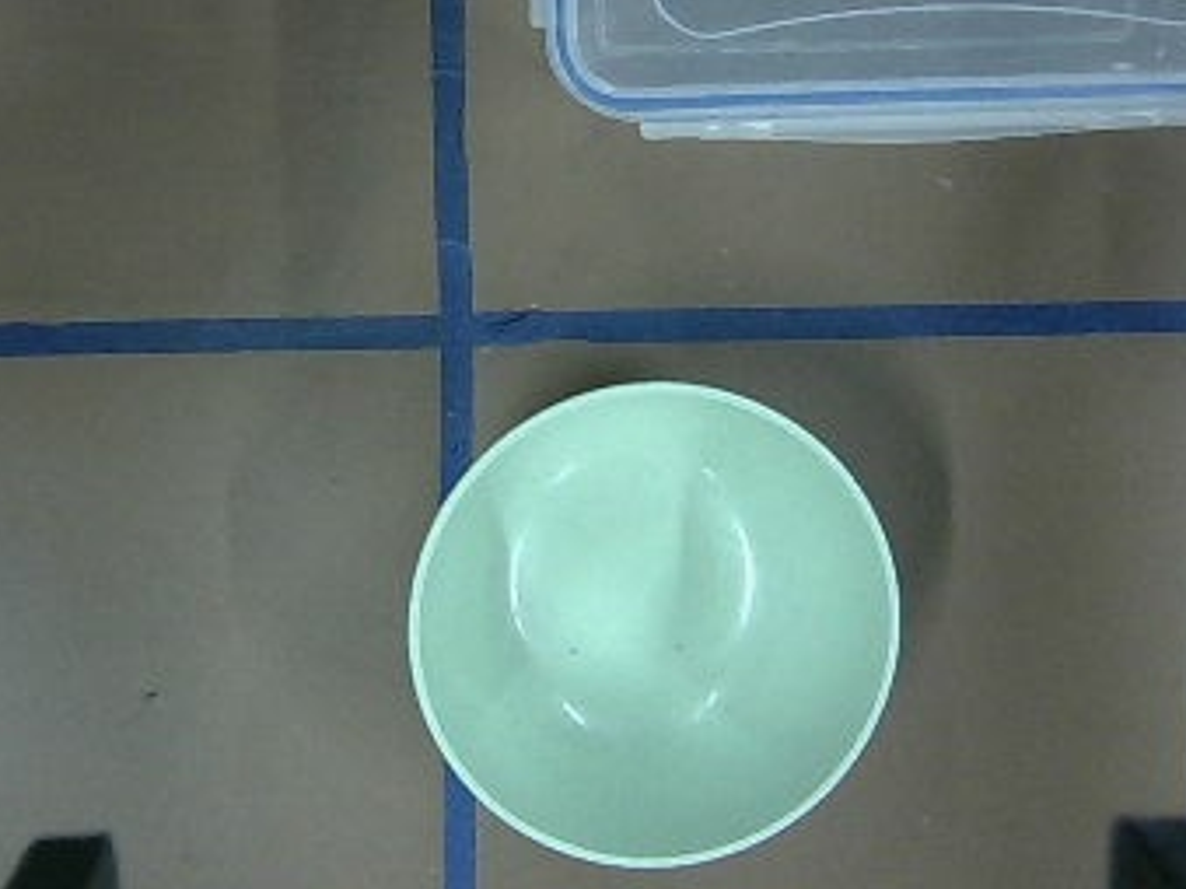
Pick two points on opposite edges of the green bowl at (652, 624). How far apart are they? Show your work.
Real span ≈ 13.2 cm
Opposite edges: (411, 624), (897, 624)
Span in pixels = 897 - 411 = 486 px
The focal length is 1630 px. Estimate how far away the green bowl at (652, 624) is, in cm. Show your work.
Depth = focal length * real span / span in pixels = 1630 * 13.2 / 486 = 44.3 cm
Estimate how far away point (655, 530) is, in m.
0.485
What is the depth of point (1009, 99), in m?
0.413
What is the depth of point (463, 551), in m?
0.462
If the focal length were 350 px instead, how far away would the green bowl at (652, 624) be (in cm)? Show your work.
Depth = focal length * real span / span in pixels = 350 * 13.2 / 486 = 9.5 cm
